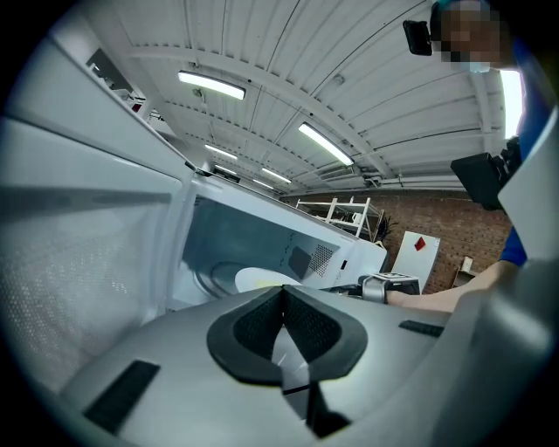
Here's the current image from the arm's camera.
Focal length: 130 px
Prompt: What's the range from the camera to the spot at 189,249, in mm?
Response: 289

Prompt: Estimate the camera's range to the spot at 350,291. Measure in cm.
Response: 17.4

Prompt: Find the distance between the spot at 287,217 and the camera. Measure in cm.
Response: 20.7

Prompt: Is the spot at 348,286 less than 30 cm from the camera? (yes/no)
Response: Yes

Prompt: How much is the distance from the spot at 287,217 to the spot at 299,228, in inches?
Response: 1.1

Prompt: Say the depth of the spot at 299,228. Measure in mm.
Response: 217

